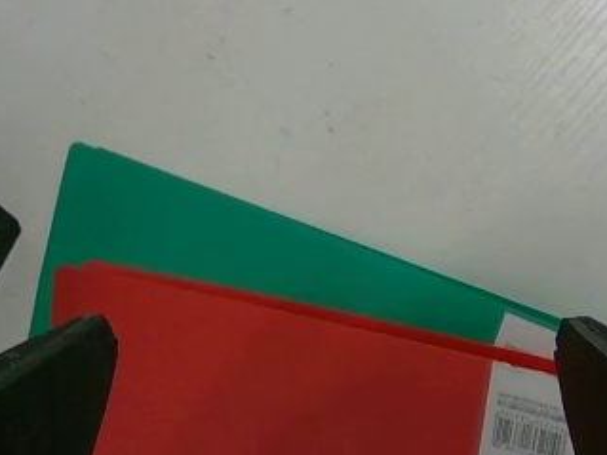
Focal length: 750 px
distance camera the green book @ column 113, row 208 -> 31.9 cm.
